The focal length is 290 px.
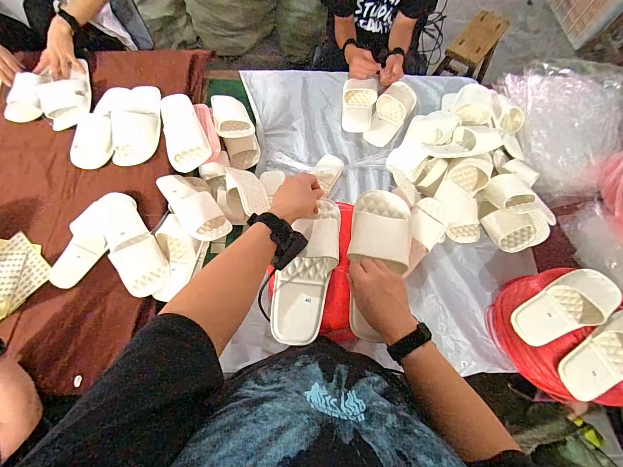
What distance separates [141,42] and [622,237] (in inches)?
74.76

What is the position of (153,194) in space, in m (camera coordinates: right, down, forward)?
(-0.418, -0.104, 0.768)

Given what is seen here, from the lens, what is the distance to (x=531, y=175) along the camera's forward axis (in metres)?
0.837

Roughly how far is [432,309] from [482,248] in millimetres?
256

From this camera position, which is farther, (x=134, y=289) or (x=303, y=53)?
(x=303, y=53)

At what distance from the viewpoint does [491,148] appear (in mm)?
816

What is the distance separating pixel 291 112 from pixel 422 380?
867 millimetres

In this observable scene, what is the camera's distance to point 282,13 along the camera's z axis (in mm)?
1819

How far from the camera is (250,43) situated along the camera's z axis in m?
1.963

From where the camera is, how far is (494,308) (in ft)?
2.466

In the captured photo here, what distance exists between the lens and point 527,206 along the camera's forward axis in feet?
2.491

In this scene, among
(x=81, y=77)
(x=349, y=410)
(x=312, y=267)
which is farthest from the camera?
(x=81, y=77)

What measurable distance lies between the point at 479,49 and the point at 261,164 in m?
1.281

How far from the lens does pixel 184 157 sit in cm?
78.7

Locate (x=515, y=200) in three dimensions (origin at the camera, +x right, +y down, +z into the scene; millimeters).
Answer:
(526, -84, 751)

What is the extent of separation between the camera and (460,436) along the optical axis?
0.353 m

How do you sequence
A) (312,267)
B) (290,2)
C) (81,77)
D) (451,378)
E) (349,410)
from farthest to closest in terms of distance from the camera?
1. (290,2)
2. (81,77)
3. (312,267)
4. (451,378)
5. (349,410)

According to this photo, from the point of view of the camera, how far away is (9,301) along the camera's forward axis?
663mm

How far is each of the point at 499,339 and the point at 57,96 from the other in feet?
4.421

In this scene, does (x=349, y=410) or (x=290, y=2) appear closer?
(x=349, y=410)

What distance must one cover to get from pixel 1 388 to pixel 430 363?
81.6cm

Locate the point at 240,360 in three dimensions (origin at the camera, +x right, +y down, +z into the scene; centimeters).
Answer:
(-17.2, 30.9, 70.7)

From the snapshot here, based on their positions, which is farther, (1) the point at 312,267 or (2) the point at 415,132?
(2) the point at 415,132
